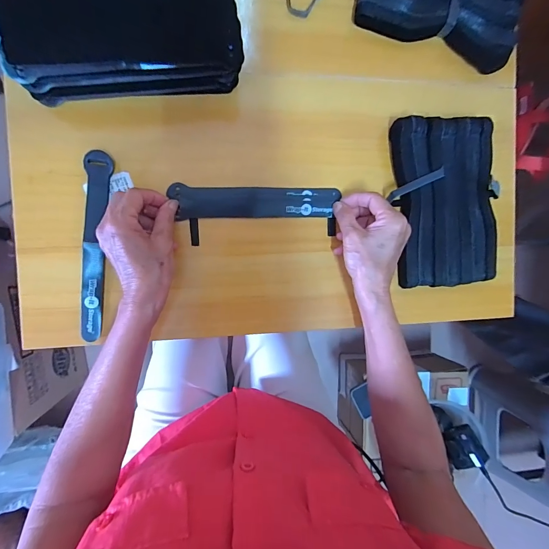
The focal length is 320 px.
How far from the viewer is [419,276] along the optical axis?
0.39 meters

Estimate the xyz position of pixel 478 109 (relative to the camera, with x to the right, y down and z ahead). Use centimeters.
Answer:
(26.0, -21.1, 40.9)

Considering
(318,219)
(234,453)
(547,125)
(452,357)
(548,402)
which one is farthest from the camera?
(452,357)

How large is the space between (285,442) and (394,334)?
161 millimetres

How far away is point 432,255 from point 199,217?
280 mm

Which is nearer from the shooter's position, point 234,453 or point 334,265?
point 234,453

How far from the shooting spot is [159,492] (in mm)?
235

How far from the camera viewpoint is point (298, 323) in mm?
410

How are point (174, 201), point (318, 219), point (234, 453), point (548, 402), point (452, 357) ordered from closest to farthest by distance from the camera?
point (234, 453) → point (174, 201) → point (318, 219) → point (548, 402) → point (452, 357)

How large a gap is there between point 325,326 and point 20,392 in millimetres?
566

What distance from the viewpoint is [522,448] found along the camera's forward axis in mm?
1015

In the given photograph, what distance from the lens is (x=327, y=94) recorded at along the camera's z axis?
387 mm

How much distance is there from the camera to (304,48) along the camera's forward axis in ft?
1.23

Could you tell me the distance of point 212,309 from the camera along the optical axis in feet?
1.24

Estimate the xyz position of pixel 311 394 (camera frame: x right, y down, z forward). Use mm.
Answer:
(56, 180, 482)

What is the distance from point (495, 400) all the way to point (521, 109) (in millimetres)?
751

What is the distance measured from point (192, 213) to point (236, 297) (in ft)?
0.36

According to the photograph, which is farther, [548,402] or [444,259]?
[548,402]

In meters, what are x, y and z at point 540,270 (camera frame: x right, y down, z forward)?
(0.896, -0.015, 1.080)

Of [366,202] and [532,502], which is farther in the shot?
[532,502]

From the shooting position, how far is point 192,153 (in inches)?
14.09

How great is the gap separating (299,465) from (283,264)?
8.24 inches

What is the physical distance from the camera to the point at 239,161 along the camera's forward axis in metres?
0.37
